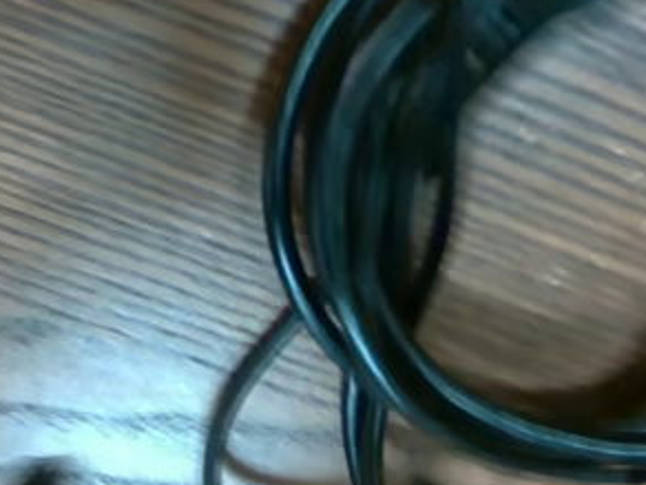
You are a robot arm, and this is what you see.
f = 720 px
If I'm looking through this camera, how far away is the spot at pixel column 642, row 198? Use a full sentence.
The distance between the lens and the spot at pixel column 642, row 198 is 0.148 metres.
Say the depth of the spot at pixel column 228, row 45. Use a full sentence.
Along the camera's viewing axis, the spot at pixel column 228, row 45 is 0.131 metres out.
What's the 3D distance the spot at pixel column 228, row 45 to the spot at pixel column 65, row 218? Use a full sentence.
Measured point to point, the spot at pixel column 228, row 45 and the spot at pixel column 65, row 218 are 0.046 metres apart.
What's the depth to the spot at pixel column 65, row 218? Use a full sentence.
From the viewpoint of this photo, the spot at pixel column 65, row 218 is 0.137 metres away.
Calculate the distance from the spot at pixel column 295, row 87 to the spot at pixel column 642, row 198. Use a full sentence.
The real-world distance between the spot at pixel column 295, row 87 and the spot at pixel column 642, row 198 is approximately 0.072 metres.
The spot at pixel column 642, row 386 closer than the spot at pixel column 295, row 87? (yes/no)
no
